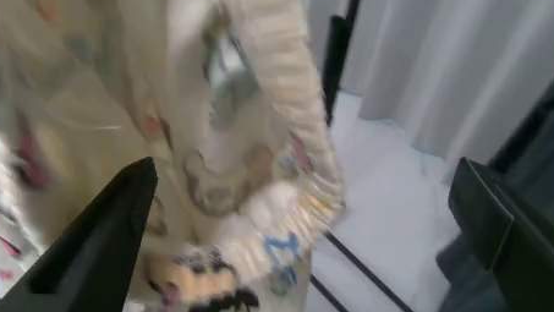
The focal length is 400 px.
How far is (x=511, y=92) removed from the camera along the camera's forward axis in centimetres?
111.6

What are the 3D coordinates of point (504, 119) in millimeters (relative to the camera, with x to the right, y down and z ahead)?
(670, -107, 1167)

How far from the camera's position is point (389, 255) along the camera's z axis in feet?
3.992

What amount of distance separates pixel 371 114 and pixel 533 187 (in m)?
1.071

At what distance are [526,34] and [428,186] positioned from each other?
1.859ft

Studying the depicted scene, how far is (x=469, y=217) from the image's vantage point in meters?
0.165

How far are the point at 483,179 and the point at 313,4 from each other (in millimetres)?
1501

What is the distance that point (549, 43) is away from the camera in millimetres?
987

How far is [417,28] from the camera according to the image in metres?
1.317

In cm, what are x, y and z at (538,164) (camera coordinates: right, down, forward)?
(36.2, 1.2, 54.3)

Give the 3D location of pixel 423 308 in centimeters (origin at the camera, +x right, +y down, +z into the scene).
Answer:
(42.2, 44.0, 110.7)

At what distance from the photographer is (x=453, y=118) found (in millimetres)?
1356

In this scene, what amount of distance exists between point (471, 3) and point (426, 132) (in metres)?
0.464

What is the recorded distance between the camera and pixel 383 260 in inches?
47.33

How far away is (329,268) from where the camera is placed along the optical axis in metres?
1.175

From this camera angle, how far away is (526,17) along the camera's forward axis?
104.3cm

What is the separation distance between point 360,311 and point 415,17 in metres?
0.929

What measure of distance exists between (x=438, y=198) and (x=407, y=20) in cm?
60.7

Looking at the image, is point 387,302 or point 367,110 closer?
point 387,302

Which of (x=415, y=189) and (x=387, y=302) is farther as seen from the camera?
(x=415, y=189)
